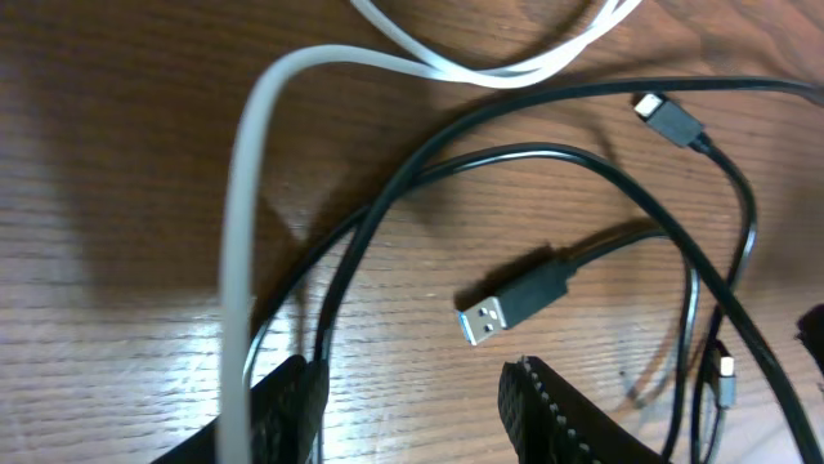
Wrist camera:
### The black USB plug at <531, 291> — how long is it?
~4.2 centimeters

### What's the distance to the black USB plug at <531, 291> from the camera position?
~13.5 centimeters

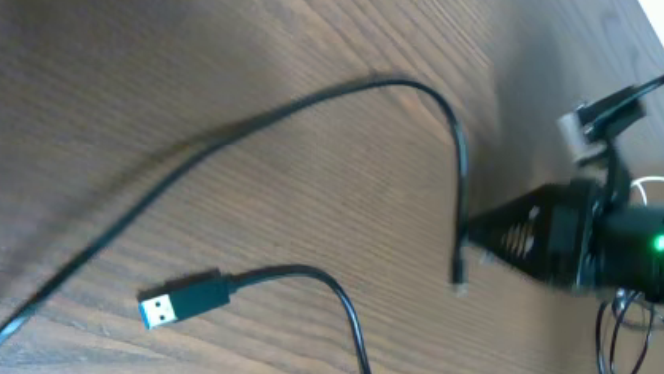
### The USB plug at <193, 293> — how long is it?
~4.2 centimeters

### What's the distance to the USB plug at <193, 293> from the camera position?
~24.0 centimeters

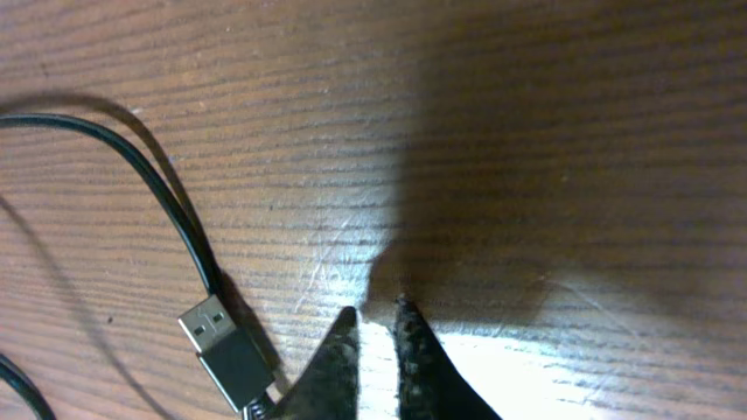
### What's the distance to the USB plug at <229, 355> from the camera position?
~11.3 centimeters

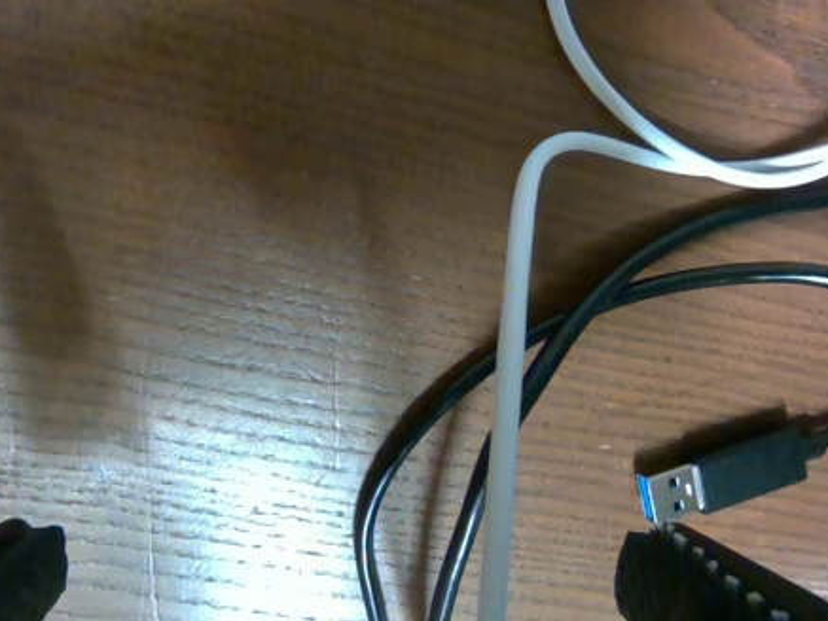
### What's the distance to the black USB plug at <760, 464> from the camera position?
~14.1 centimeters

